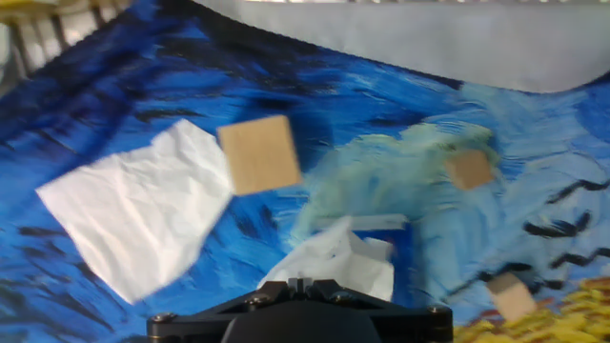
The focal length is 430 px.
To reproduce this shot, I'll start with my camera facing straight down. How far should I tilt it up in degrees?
7
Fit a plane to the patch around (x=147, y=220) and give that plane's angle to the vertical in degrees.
85
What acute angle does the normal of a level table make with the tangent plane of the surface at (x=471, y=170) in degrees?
74
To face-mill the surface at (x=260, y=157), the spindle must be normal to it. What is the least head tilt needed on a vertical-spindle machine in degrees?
2
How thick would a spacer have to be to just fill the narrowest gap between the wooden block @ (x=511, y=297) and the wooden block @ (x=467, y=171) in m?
0.101
